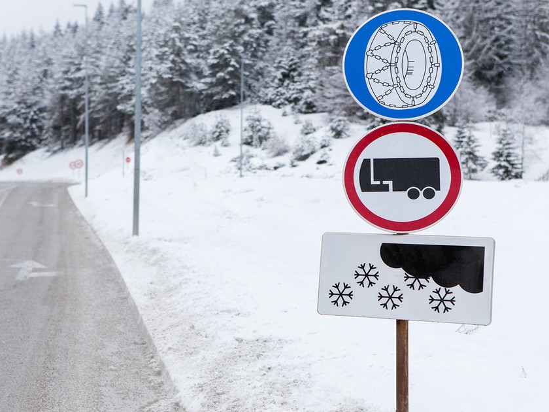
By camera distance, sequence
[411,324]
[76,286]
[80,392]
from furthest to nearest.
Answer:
[76,286]
[411,324]
[80,392]

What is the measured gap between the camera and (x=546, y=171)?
4506 centimetres

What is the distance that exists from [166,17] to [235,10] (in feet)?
37.0

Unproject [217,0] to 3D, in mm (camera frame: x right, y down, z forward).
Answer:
(-7749, -28045, 75968)

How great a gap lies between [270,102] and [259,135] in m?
13.2

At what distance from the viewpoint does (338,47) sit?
5707cm

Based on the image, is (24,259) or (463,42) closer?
(24,259)

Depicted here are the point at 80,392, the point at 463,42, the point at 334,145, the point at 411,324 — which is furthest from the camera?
the point at 463,42

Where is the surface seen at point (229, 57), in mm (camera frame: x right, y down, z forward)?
(-5451, -17813, 66518)

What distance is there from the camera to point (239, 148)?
55.6 m

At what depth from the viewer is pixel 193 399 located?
4.56 meters

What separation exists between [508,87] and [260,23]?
32659 mm

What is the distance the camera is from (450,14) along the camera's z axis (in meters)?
53.8

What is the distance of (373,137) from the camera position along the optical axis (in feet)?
10.5

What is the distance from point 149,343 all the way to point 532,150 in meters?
45.7

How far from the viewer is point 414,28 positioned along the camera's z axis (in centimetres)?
326

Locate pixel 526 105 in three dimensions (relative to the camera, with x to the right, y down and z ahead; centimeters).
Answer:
(2340, -933, 5223)

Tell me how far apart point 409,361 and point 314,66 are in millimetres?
56672

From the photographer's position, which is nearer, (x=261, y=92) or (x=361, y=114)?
(x=361, y=114)

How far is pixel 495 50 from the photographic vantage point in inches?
2537

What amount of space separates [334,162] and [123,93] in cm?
4180

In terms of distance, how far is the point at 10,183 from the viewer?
165 feet
